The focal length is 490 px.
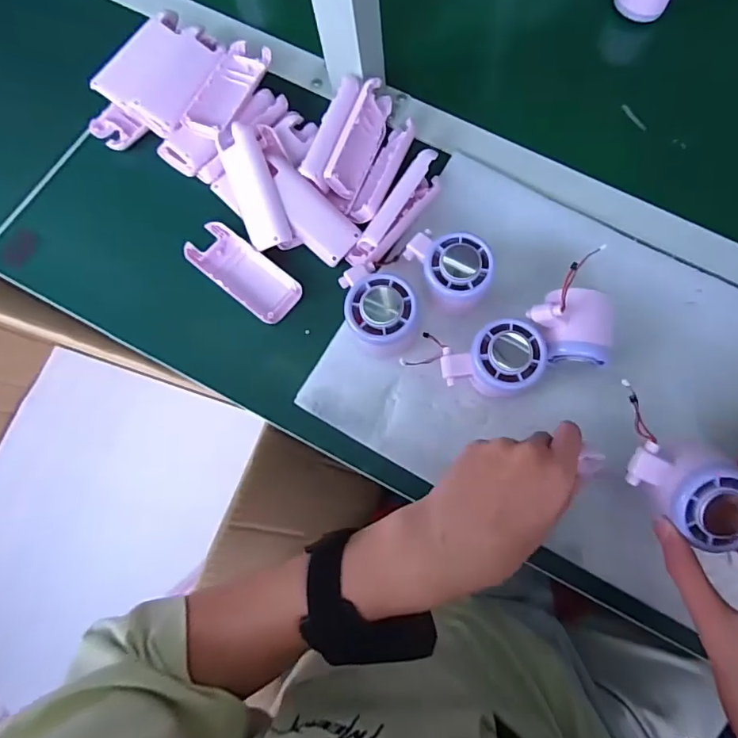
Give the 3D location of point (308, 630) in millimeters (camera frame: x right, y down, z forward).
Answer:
(-30, 144, 299)

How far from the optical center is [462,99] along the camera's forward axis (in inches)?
32.09

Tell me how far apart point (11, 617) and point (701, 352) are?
35.25 inches

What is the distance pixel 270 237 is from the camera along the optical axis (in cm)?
42.7

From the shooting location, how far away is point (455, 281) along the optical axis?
36.8 centimetres

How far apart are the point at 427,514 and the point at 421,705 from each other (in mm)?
139

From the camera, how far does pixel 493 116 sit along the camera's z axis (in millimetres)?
820

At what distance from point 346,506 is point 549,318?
264mm

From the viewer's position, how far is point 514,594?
1.830ft

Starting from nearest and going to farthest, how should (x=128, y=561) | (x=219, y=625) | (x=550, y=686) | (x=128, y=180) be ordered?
(x=219, y=625)
(x=550, y=686)
(x=128, y=180)
(x=128, y=561)

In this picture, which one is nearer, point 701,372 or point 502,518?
point 502,518

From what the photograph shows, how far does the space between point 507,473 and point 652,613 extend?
0.169 meters

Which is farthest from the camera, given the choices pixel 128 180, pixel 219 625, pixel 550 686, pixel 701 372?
pixel 128 180

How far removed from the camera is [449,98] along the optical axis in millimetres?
818

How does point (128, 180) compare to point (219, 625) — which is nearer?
point (219, 625)

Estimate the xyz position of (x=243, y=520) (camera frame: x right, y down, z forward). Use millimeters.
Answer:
(-111, 137, 499)

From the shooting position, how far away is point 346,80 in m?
0.421

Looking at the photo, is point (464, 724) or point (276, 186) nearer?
point (464, 724)

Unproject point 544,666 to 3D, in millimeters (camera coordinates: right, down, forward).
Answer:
(167, 272, 467)

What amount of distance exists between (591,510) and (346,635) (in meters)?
0.202

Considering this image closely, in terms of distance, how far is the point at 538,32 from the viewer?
2.424 ft

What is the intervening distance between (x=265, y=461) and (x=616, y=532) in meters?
0.318

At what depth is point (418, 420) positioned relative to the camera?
1.321 feet
